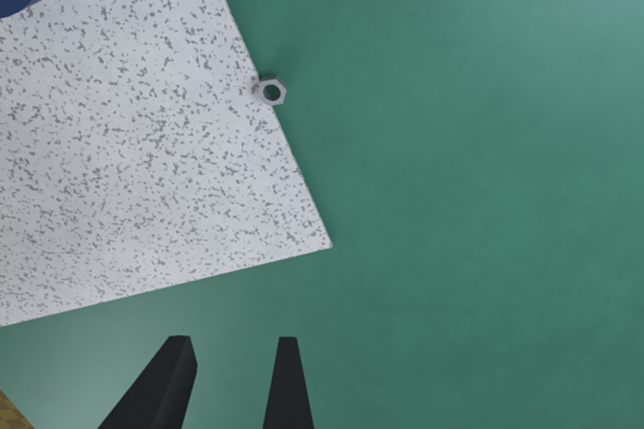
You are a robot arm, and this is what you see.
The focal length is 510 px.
How much does the wrist need to advance for the fingertips to be even with the nut? Report lengths in cm. Format: JSON
Answer: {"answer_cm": 14.7}
Relative to the TCP, is the spot at pixel column 6, row 170 off to the right? Format: JSON
Answer: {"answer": false}
From fingertips to the spot at pixel column 98, row 214, what's the distance? Report lengths in cm. Format: JSON
Answer: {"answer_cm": 20.2}
